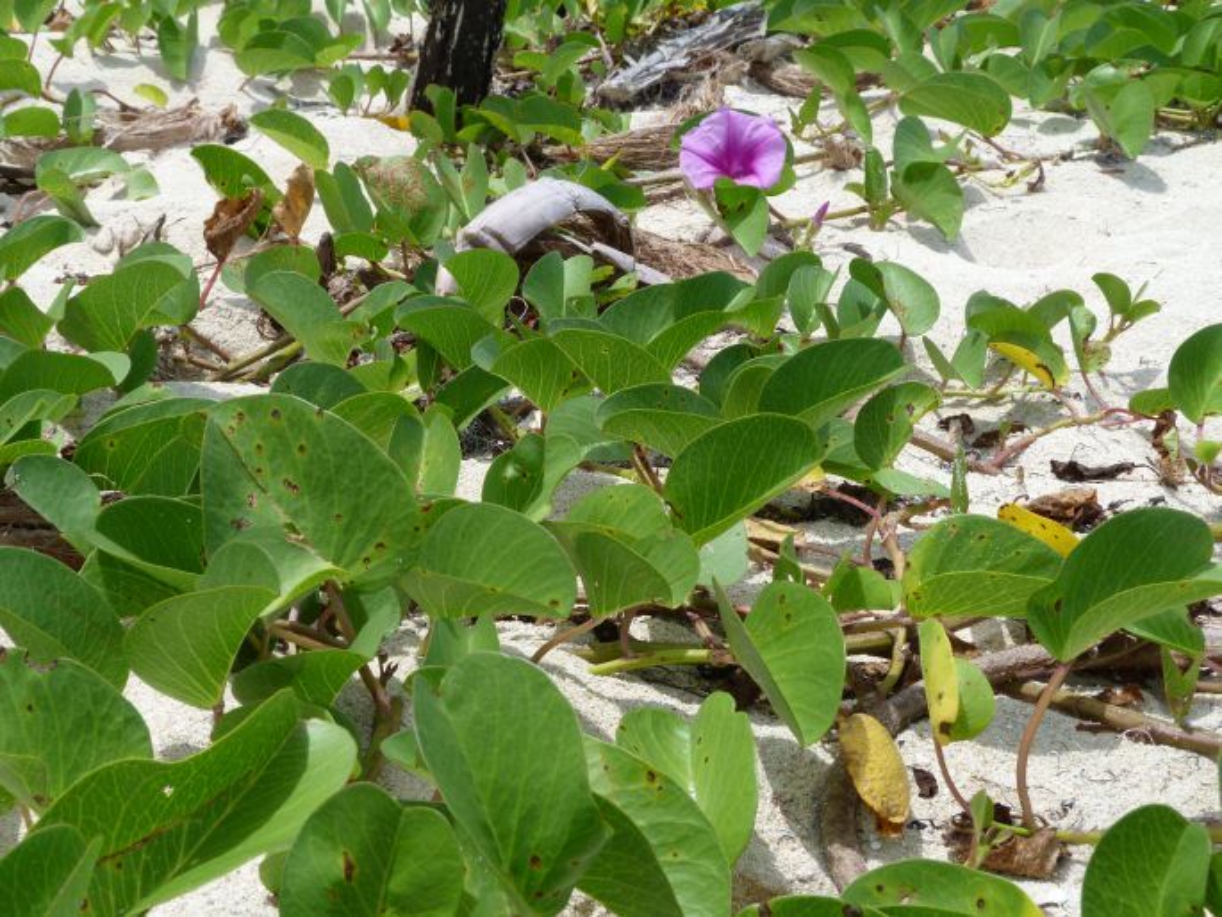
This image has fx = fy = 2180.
**Question:** How long is the green stem seen at (x=1030, y=741) physically? (in centimetres) Return JSON.
**Answer:** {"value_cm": 5.6}

**Question:** I need the length of the green leaf seen at (x=204, y=805). (in centimetres) Return JSON.
**Answer:** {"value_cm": 9.0}

**Question:** Which is nearest the camera out of the green leaf seen at (x=204, y=805) and the green stem seen at (x=1030, y=741)? Return JSON.
**Answer:** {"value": "green leaf"}

**Question:** Depth to the yellow leaf seen at (x=939, y=678), please. (in centimetres) Return JSON.
**Answer:** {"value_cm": 72.3}

